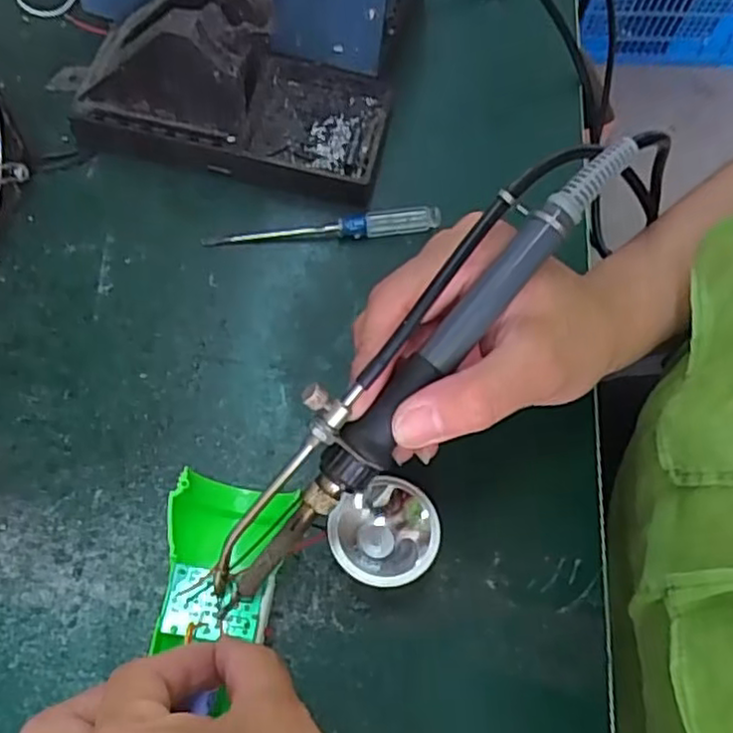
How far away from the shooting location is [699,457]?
0.245 meters

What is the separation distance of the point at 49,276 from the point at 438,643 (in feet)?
0.851

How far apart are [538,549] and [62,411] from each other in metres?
0.227

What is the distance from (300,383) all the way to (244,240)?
86mm

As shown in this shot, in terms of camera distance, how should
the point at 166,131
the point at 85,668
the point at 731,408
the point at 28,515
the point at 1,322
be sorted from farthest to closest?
the point at 166,131
the point at 1,322
the point at 28,515
the point at 85,668
the point at 731,408

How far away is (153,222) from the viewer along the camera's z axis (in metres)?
0.366

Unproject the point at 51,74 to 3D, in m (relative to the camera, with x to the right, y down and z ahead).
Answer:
(-0.187, -0.171, 0.415)

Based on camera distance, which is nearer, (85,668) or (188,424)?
(85,668)

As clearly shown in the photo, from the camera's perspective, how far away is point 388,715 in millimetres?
265

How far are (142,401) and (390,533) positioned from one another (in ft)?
0.430

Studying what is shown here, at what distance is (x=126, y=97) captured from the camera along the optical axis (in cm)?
36.7

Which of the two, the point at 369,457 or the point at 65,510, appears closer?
the point at 369,457

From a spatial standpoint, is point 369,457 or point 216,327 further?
point 216,327

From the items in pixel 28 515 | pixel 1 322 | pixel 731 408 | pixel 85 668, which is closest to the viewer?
pixel 731 408

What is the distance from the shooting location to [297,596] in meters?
0.286

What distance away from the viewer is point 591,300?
0.262 meters

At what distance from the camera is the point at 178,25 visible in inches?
13.18

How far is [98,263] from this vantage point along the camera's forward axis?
0.355 m

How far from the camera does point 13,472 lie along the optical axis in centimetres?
30.0

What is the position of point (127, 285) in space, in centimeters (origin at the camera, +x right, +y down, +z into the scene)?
(-12.2, -4.0, 35.0)

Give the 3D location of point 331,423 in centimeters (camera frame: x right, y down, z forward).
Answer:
(-1.2, 2.0, 23.4)

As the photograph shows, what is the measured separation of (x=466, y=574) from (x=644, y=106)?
4.587 ft

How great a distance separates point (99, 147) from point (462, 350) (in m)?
0.252
